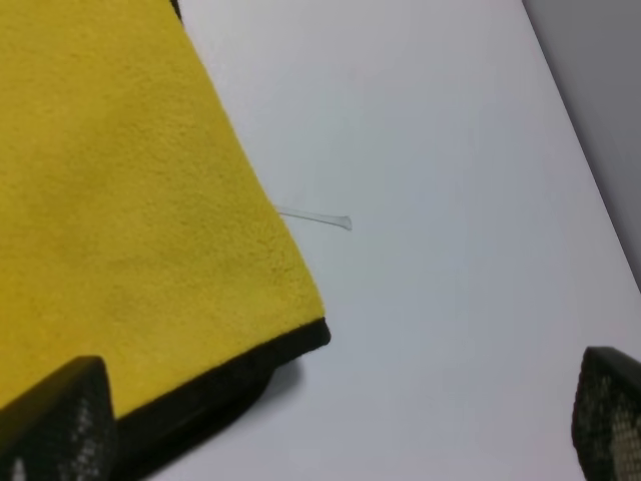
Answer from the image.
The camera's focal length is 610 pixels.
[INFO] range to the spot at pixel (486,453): 0.279 metres
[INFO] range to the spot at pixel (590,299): 0.350 metres
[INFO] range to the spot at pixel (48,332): 0.182 metres
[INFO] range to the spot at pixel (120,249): 0.198 metres
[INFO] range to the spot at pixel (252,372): 0.200 metres
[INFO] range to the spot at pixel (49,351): 0.181 metres
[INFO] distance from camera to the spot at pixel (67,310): 0.186 metres
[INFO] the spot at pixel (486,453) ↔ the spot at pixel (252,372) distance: 0.136 metres
